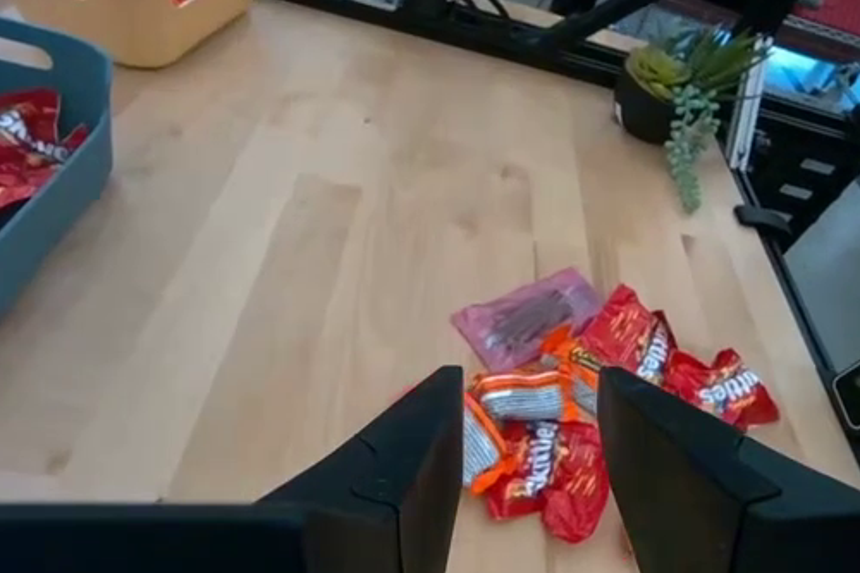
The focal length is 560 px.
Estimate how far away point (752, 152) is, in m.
0.72
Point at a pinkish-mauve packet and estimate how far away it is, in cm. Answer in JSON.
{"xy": [506, 324], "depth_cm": 38.0}
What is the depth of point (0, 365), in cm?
27.7
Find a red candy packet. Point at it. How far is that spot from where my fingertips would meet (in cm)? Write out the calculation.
Where the fingertips would meet: pixel (541, 393), depth ≈ 11.0 cm
Red candy packet: pixel (556, 484), depth ≈ 30.1 cm
Ahead = object depth - fingertip depth = 30.1 - 11.0 = 19.1 cm
Right of the fingertips ≈ 2.6 cm
Down from the fingertips ≈ 8.3 cm
Distance = √(ahead² + right² + down²) = √(19.1² + 2.6² + 8.3²) = 21.0 cm
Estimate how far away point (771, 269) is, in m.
0.51
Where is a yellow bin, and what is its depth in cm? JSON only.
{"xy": [147, 28], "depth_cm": 42.9}
